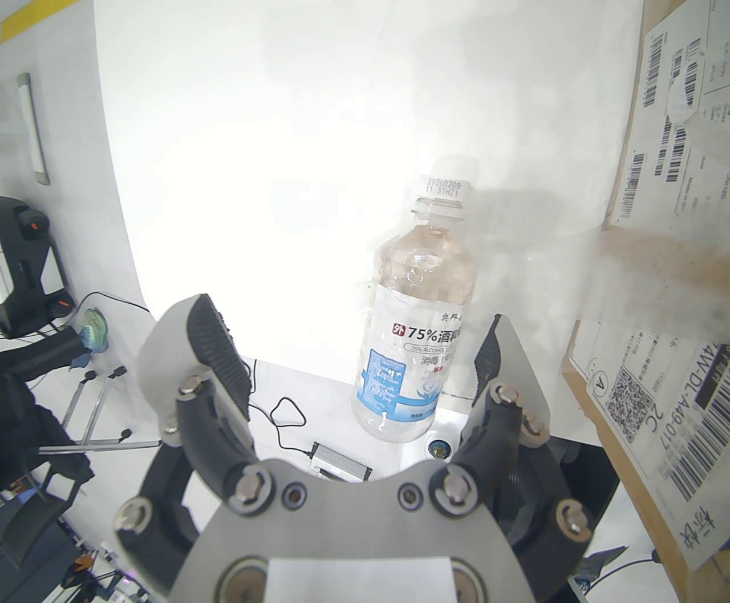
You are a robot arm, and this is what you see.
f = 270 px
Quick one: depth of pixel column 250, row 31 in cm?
From where the picture was taken, pixel column 250, row 31 is about 18.0 cm away.
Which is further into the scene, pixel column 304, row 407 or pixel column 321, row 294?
When pixel column 304, row 407 and pixel column 321, row 294 are compared by camera distance, the farther is pixel column 304, row 407.
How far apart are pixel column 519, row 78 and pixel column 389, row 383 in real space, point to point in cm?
The segment joining pixel column 519, row 78 and pixel column 389, row 383 has a length of 19.8 cm.
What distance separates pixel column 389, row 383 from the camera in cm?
Pixel column 389, row 383 appears at a camera distance of 17.7 cm.
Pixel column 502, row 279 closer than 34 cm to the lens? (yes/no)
Yes.
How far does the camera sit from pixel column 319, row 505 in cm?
Measured from the camera, pixel column 319, row 505 is 5.6 cm away.
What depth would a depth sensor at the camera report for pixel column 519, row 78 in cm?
Looking through the camera, pixel column 519, row 78 is about 14.8 cm away.
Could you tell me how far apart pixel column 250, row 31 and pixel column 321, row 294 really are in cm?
The distance separating pixel column 250, row 31 and pixel column 321, row 294 is roughly 20.1 cm.
